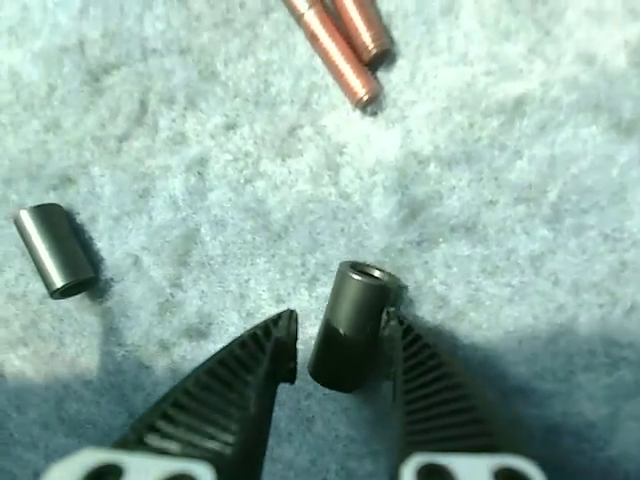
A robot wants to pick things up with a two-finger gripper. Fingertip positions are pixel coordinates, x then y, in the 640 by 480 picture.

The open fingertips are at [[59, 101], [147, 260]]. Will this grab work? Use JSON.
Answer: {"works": false, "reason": "misses"}

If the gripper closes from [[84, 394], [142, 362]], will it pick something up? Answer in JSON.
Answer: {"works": false, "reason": "misses"}

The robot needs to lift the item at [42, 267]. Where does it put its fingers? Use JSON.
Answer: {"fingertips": [[26, 175], [101, 331]]}

